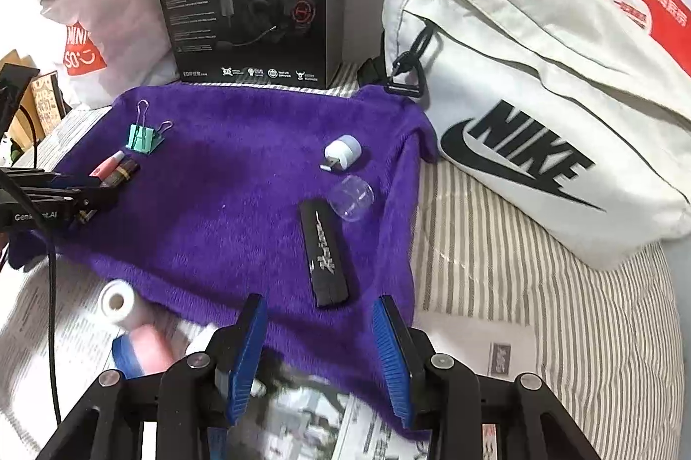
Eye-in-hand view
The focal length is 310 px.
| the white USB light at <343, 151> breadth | 2.4 centimetres |
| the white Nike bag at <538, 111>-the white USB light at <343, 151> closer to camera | the white Nike bag |
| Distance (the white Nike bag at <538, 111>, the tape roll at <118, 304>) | 30.0 centimetres |
